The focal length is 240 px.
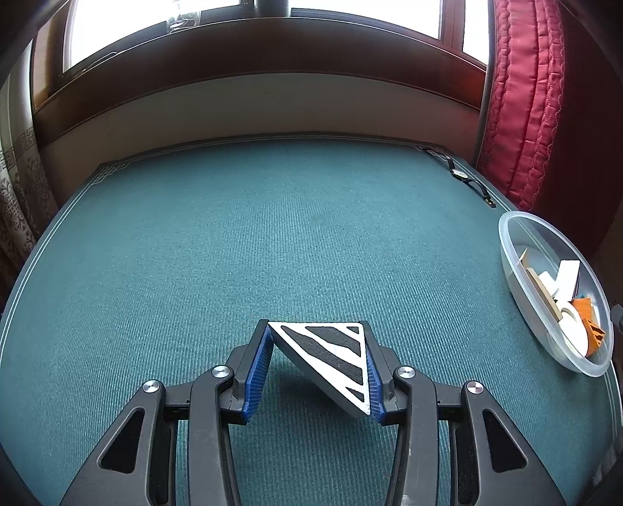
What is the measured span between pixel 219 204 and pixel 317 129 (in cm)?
28.6

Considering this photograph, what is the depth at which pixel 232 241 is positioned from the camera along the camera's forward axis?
0.197 m

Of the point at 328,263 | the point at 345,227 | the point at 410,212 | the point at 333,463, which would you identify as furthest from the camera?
the point at 410,212

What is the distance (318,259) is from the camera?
7.43 inches

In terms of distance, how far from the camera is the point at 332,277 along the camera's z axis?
177mm

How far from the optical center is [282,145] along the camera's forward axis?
35.4cm

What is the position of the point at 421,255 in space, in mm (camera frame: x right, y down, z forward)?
(98, -7, 199)

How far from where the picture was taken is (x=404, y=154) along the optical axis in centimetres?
37.3

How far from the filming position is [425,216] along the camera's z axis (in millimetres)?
242

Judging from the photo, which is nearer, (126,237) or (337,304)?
(337,304)

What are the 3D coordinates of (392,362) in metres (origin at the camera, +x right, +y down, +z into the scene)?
(0.032, 0.039, 0.085)

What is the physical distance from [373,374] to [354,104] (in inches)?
18.22

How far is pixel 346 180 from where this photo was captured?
284 mm

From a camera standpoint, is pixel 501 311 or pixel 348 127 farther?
pixel 348 127

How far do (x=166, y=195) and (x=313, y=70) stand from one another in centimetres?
32.5

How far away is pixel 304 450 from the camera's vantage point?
0.096m

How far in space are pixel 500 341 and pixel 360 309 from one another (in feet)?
0.402

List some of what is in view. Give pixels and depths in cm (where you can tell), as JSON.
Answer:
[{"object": "clear plastic bowl", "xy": [518, 280]}, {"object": "wristwatch", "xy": [460, 173], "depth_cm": 33.7}, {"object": "red curtain", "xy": [522, 97]}]
